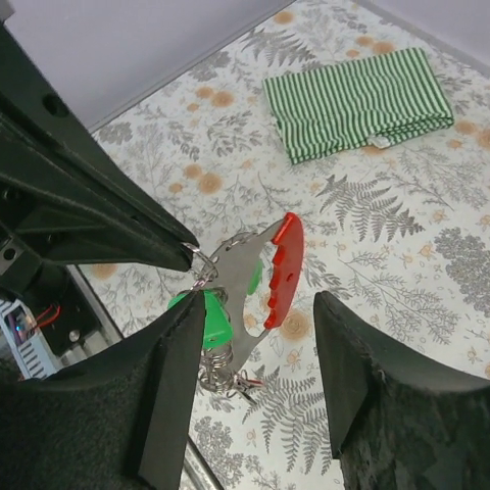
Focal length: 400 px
- distance from camera to the green-and-white striped cloth in centimeters? Tell me briefly.
- Looks like 63.8 centimetres.
- Looking at this photo, what's the depth of the green tag at 218,332 in centimeters? Tell me briefly.
- The green tag at 218,332 sits about 19.6 centimetres away.
- How long is it, the green-and-white striped cloth in centimeters? Tell me briefly.
- Estimated 26.4 centimetres.
